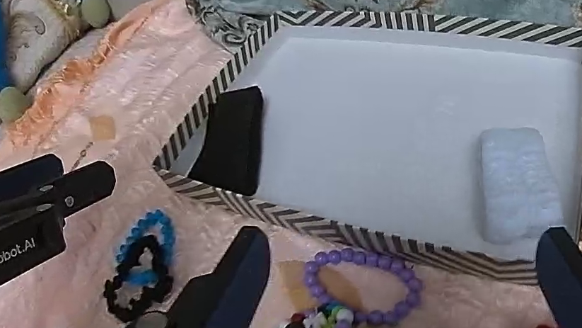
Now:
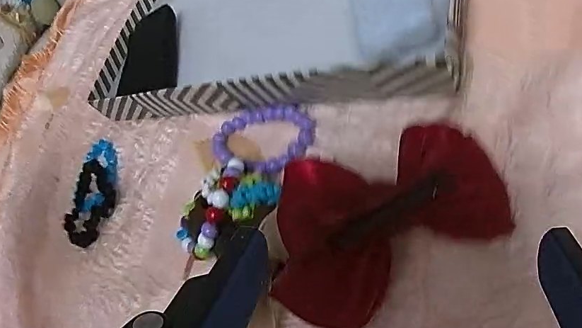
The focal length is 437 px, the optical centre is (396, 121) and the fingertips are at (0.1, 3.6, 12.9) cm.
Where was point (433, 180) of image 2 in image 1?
out of view
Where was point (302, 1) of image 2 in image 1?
[412, 140]
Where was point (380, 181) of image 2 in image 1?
out of view
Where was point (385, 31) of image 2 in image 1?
[519, 222]
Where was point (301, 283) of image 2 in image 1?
out of view
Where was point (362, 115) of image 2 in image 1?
[472, 289]
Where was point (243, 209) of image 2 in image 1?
out of view
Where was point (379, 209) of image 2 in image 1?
out of view
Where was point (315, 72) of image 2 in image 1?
[447, 249]
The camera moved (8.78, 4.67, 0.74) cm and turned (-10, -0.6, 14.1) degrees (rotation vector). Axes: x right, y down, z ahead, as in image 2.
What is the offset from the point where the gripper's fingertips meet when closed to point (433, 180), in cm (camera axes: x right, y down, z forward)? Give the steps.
Same point in image 1: out of view, so can't triangulate
Depth by eye: about 17.7 cm
Right of the camera = (x - centre x) * depth / focal length = (433 - 396) * 17.7 / 437 = 1.5 cm
Down from the camera = (y - centre y) * depth / focal length = (180 - 121) * 17.7 / 437 = 2.4 cm
Offset = (right, down, depth) - fingertips = (1.5, 2.4, 17.7) - (0.1, 3.6, 12.9) = (1.4, -1.2, 4.8) cm
Is that point where the fingertips would close? no
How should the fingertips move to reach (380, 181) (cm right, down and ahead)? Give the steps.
Same point in image 1: out of view, so can't triangulate
Depth by eye: about 22.7 cm
Right of the camera = (x - centre x) * depth / focal length = (380 - 396) * 22.7 / 437 = -0.8 cm
Down from the camera = (y - centre y) * depth / focal length = (181 - 121) * 22.7 / 437 = 3.1 cm
Offset = (right, down, depth) - fingertips = (-0.8, 3.1, 22.7) - (0.1, 3.6, 12.9) = (-0.9, -0.5, 9.8) cm
Is that point where the fingertips would close? no
